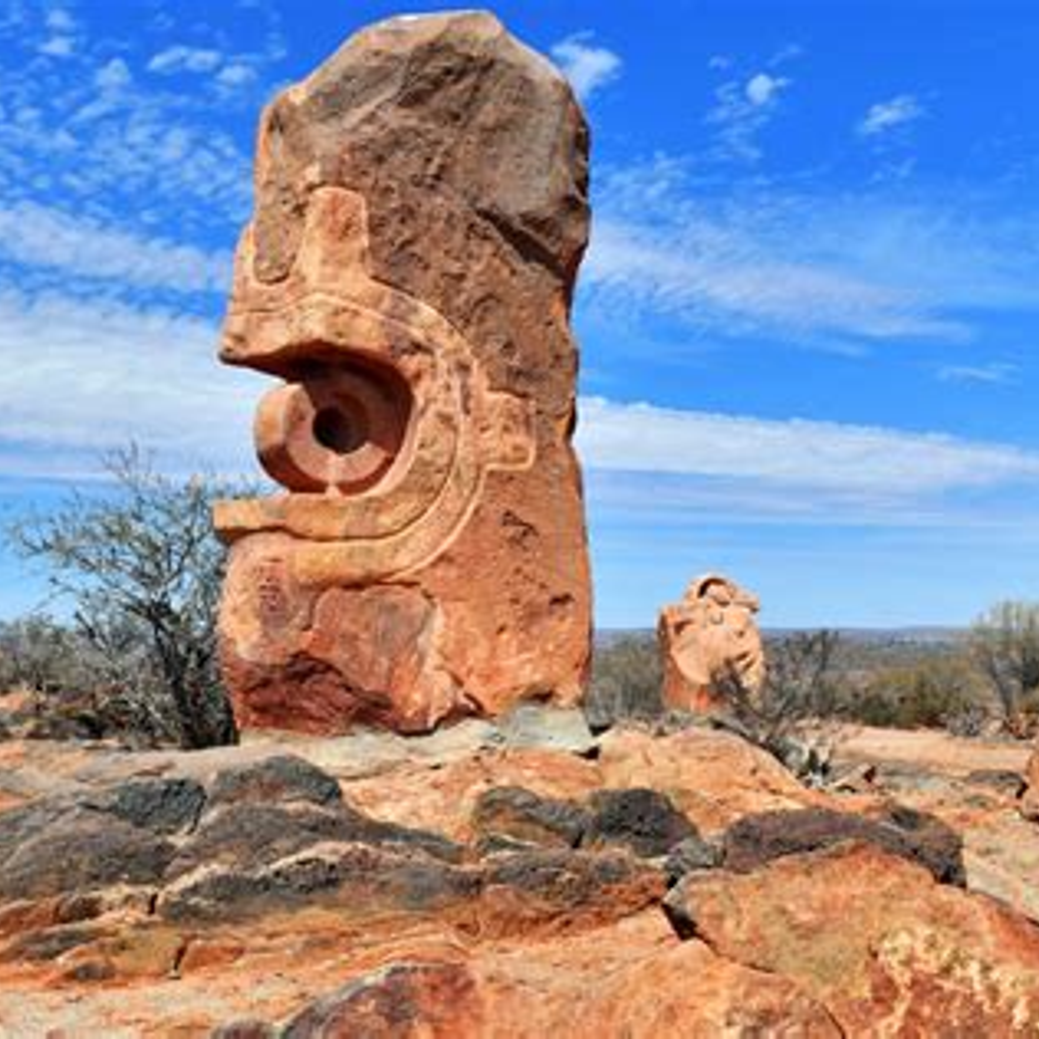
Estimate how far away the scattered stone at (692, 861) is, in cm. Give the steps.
Opposite edges: (664, 868), (721, 845)
True span ≈ 25.2 cm
Span in pixels = √((721 - 664)² + (868 - 845)²) = 61 px
Focal length ≈ 1550 px
Distance = focal length · true span / span in pixels = 1550 · 25.2 / 61 = 640.3 cm
